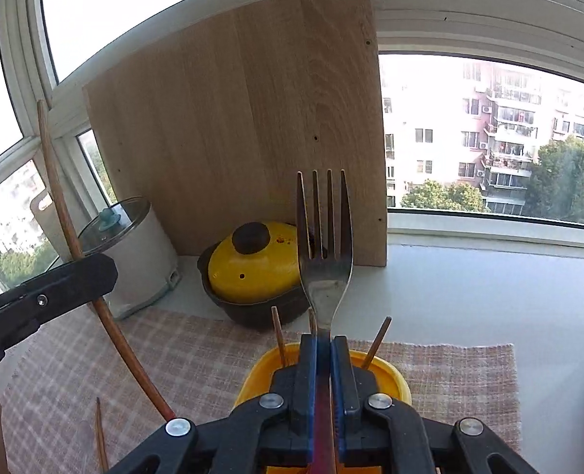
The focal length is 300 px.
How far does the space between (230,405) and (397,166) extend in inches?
17.44

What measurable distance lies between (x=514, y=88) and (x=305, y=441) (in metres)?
0.501

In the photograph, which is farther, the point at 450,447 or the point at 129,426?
the point at 129,426

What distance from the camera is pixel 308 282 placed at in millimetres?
127

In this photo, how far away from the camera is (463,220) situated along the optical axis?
18.47 inches

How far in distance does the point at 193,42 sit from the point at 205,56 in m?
0.031

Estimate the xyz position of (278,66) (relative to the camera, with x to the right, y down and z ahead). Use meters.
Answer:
(-0.021, -0.219, 0.337)

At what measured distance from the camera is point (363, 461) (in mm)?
59

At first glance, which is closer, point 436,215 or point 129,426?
point 129,426

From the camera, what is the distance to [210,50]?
1.134ft

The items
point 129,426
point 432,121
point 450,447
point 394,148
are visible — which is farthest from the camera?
point 394,148

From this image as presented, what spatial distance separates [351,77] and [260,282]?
0.896 ft

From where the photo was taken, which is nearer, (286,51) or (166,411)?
(166,411)

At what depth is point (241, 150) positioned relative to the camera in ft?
1.387

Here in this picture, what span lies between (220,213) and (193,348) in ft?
0.750

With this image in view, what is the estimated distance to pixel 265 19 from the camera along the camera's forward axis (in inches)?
11.95

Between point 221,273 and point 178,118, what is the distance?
0.255 m

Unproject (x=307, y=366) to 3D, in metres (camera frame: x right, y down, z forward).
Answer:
(0.005, 0.043, 0.093)

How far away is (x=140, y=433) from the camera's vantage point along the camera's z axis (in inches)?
11.65

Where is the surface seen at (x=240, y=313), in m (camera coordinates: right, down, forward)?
(-0.067, 0.096, 0.367)

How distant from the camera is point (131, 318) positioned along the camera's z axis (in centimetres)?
47.3

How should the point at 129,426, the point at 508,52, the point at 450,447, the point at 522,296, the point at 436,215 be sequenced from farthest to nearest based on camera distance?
the point at 436,215 > the point at 522,296 > the point at 129,426 > the point at 508,52 > the point at 450,447

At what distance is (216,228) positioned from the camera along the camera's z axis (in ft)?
1.730
